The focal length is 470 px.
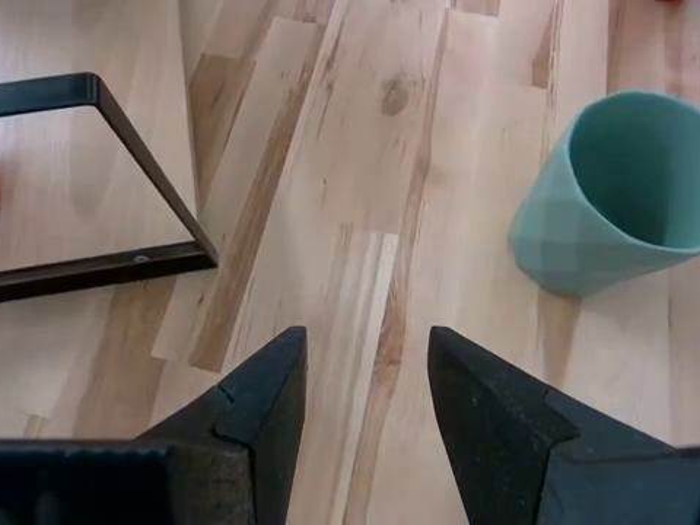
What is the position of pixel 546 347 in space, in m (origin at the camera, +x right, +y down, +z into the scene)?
(0.121, 0.053, 0.294)

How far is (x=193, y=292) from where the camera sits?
295mm

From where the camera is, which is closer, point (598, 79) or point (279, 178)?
point (279, 178)

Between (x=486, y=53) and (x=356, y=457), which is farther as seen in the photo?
(x=486, y=53)

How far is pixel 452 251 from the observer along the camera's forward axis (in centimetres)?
31.4

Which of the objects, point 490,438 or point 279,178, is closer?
point 490,438

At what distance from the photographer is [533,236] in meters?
0.277

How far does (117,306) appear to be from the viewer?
0.289m

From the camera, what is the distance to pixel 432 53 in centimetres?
37.2

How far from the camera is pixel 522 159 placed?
342mm

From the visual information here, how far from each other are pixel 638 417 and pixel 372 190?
0.214 metres

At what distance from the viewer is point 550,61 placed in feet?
1.229

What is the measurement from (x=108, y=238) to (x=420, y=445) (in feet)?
0.694

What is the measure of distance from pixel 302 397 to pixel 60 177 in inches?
9.80

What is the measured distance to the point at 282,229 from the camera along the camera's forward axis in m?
0.313

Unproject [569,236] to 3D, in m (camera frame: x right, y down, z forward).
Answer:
(0.112, -0.013, 0.244)

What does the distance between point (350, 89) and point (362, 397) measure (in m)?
0.223
